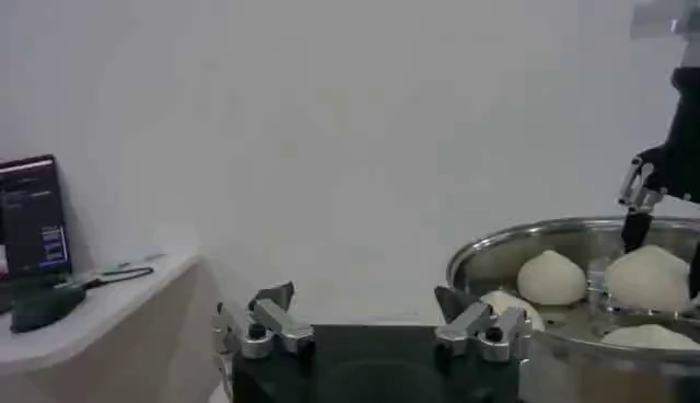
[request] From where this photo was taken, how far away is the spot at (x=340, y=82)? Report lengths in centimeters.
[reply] Somewhere near 68.2 cm.
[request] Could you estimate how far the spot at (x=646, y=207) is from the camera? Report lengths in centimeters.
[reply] Looks like 35.2 cm.
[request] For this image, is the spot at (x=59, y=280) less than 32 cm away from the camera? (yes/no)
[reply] No
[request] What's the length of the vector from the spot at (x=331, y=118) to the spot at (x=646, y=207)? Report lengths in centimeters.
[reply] Approximately 50.3 cm.
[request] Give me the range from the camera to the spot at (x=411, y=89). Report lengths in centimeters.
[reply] Around 67.2 cm.
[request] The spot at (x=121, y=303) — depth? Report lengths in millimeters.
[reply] 550 mm.
